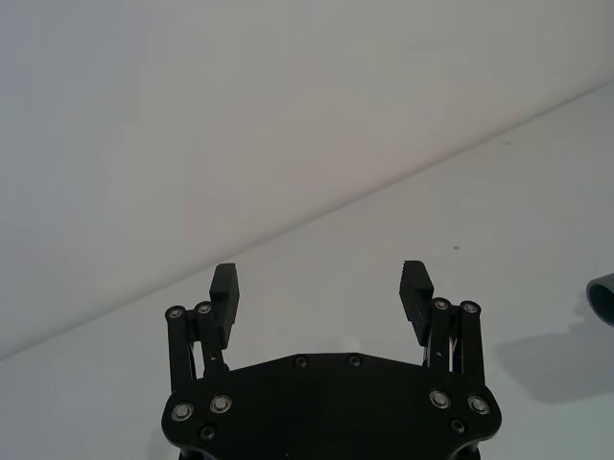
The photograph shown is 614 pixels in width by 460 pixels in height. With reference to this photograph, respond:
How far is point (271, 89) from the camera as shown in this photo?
385 mm

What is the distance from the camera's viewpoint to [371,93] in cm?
44.1

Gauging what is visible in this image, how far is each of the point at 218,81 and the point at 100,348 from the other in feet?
0.942

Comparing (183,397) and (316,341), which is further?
(316,341)

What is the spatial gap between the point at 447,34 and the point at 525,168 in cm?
19.4

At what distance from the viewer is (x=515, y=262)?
35.0 centimetres

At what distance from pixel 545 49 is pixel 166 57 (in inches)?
20.52

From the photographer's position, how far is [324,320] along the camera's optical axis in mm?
346

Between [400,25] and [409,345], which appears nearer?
[409,345]

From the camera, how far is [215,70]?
352mm

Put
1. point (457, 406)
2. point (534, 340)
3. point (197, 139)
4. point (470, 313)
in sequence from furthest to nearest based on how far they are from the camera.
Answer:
point (197, 139)
point (534, 340)
point (470, 313)
point (457, 406)

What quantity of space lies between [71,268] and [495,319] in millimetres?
395

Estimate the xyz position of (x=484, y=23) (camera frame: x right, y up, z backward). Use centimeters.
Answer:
(22.2, 26.0, -46.7)

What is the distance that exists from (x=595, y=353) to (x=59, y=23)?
1.508ft

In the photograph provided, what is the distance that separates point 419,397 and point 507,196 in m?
0.405

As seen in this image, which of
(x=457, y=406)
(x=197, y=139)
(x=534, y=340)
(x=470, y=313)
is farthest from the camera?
(x=197, y=139)

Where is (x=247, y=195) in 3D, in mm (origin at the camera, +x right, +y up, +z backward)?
(-66, 42, -430)

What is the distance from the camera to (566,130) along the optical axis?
1.744ft

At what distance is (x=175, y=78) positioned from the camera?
13.39 inches

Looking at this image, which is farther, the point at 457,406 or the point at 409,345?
the point at 409,345

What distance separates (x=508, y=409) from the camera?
0.795 ft

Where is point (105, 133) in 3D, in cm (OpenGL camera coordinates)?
(-18.0, 8.8, -33.5)

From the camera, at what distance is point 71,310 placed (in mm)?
396
